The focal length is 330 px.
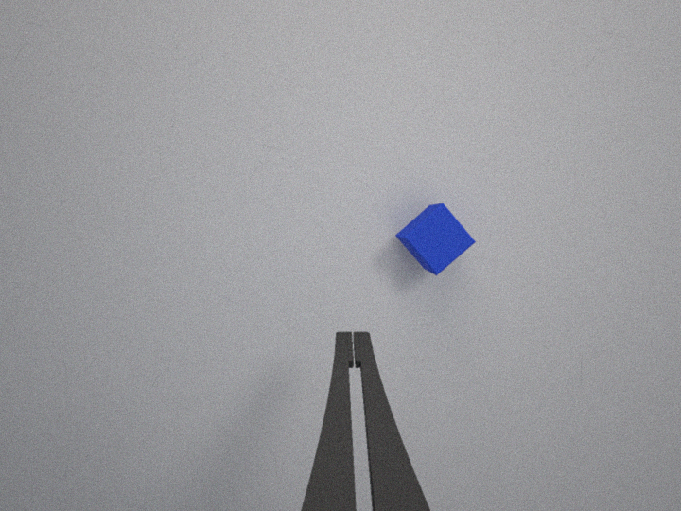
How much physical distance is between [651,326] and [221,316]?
309mm

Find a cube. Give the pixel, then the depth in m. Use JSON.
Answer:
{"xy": [435, 238], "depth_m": 0.201}

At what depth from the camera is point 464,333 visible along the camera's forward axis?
24.0 centimetres

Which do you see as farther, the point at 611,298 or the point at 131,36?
the point at 611,298

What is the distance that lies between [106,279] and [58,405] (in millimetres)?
101

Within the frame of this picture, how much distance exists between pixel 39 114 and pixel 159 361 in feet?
0.60

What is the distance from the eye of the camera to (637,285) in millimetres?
238

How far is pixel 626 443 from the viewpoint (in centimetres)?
25.1

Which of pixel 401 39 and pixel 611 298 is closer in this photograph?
pixel 401 39

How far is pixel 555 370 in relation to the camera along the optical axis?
0.800 feet

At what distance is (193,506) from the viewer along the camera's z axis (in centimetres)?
25.1

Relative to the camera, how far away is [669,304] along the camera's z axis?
240 millimetres

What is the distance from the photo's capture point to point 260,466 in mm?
249

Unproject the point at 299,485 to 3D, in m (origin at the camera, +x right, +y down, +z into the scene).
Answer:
(-0.031, 0.173, 0.251)

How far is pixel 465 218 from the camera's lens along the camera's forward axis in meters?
0.23

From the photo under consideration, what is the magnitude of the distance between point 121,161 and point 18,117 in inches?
2.79

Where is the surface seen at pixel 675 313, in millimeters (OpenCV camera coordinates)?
(241, 42, 240)
